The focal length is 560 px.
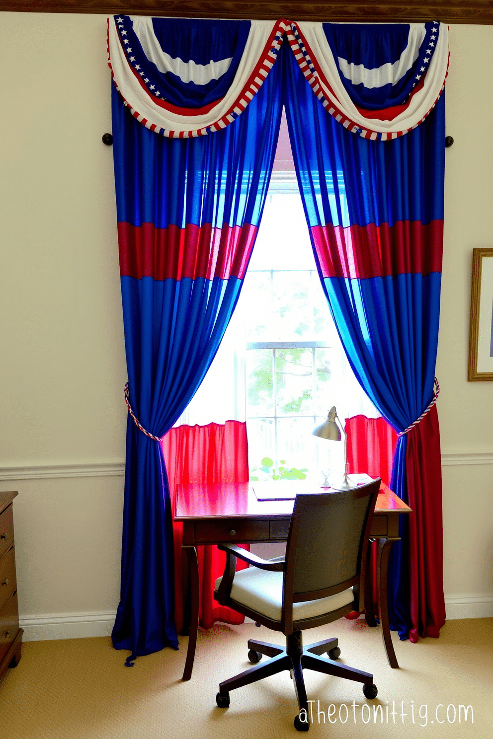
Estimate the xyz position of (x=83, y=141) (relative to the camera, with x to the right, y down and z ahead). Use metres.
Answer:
(-0.83, -1.15, 2.85)

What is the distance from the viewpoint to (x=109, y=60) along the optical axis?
2723mm

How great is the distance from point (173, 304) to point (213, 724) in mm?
1876

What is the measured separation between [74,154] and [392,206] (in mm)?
1651

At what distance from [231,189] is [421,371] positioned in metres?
1.37

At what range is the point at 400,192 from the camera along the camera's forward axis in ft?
9.55

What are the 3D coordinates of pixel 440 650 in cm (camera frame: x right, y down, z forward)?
(97, 141, 283)

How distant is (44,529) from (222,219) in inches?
73.4

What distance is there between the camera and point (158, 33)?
2.77 metres

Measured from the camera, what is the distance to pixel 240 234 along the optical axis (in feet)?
9.46

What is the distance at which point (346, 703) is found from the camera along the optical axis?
2.42 meters

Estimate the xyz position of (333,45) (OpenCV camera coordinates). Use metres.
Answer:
(0.44, -1.63, 2.83)

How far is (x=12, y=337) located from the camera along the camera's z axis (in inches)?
114

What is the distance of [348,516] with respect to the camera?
2.24 metres

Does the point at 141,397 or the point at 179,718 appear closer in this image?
the point at 179,718

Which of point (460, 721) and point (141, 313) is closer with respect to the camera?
point (460, 721)

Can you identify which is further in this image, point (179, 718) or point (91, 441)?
point (91, 441)

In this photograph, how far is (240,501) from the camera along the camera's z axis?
2.69m

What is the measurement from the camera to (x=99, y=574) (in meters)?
2.98

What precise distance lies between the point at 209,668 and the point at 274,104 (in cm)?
280

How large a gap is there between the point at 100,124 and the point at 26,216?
23.5 inches
